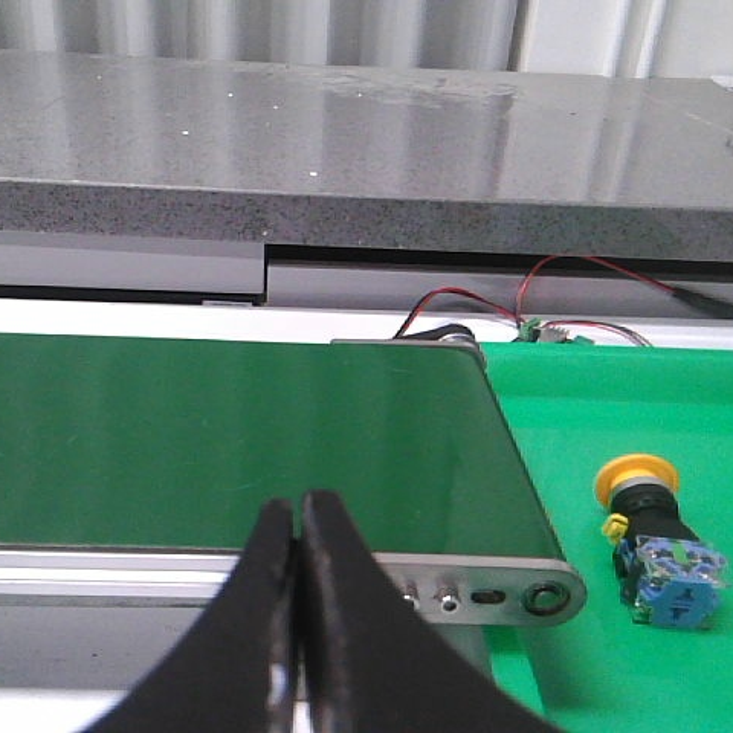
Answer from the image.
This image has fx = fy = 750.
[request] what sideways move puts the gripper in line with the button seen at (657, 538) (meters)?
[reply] 0.15m right
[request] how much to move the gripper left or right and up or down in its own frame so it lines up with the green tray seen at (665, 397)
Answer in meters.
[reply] 0.21m right / 0.11m down
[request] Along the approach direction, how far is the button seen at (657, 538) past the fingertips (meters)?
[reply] 0.16m
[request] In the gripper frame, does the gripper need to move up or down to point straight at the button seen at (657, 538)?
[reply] down
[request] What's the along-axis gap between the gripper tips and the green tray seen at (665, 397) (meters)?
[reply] 0.30m
